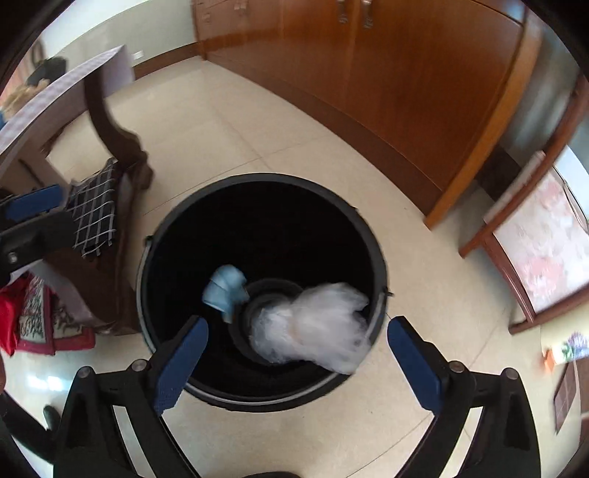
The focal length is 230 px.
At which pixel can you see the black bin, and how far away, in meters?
[376, 254], 0.206 meters

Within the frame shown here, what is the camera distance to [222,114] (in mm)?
770

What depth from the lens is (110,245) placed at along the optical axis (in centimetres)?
36.3

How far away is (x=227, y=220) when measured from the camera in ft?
0.94

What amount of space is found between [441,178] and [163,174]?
2.579ft

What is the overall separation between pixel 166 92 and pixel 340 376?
1671mm

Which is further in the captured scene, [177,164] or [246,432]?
[177,164]

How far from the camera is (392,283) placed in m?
0.45

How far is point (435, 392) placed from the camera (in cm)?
5.9

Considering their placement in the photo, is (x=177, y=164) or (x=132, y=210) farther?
(x=177, y=164)

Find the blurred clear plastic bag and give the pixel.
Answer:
[317, 327]

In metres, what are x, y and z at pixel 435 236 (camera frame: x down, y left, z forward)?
(-0.045, -0.359, 0.508)

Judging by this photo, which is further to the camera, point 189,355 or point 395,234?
point 395,234

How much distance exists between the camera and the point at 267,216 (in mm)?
298

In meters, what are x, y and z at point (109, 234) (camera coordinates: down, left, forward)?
(-0.042, 0.406, 0.363)

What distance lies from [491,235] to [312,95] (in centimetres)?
69.9

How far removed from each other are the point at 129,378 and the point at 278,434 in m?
0.38

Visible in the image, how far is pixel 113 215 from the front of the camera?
39.1 cm

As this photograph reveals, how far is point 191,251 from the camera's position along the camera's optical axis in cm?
27.1
